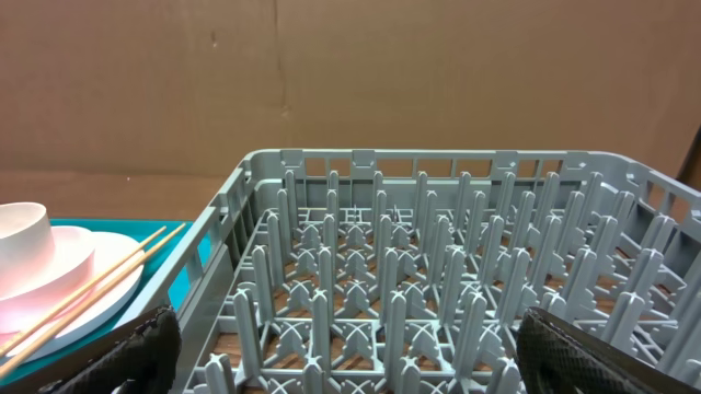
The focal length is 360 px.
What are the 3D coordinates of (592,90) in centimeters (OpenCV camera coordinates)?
(38.0, -16.3, 54.6)

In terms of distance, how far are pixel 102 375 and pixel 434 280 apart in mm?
315

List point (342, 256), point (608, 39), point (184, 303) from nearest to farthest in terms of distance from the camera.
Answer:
point (184, 303), point (342, 256), point (608, 39)

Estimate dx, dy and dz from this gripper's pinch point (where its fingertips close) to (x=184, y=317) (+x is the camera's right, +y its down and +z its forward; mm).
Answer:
(-118, 54, 162)

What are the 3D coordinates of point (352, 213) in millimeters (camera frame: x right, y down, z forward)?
(7, 25, 485)

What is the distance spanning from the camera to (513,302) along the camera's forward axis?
30.1cm

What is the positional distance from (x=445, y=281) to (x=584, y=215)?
29.0 centimetres

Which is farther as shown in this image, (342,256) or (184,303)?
(342,256)

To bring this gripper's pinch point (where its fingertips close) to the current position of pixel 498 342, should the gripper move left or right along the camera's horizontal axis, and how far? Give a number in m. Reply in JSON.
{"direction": "right", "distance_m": 0.118}

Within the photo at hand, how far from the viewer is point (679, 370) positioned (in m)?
0.266

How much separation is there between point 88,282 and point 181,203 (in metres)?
0.234

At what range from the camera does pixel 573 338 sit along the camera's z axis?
0.242ft

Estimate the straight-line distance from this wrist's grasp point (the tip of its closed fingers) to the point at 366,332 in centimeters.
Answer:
22.1

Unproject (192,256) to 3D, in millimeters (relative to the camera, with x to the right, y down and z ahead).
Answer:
(-122, 48, 280)

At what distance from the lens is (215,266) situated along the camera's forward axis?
0.316 metres

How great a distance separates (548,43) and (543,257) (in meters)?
0.345

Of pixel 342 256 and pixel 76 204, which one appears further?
pixel 76 204

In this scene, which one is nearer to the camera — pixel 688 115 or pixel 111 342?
pixel 111 342

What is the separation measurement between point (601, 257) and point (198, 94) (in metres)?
0.597

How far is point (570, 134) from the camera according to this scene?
57.8 cm

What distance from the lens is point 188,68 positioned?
0.566m

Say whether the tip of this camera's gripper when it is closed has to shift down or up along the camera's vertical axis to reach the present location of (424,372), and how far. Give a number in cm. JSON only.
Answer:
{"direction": "down", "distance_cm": 9.5}

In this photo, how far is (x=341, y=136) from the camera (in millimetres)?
600

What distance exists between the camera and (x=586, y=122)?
0.568m

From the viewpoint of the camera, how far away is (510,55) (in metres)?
0.531

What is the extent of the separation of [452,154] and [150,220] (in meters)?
0.431

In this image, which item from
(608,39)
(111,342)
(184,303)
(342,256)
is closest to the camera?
(111,342)
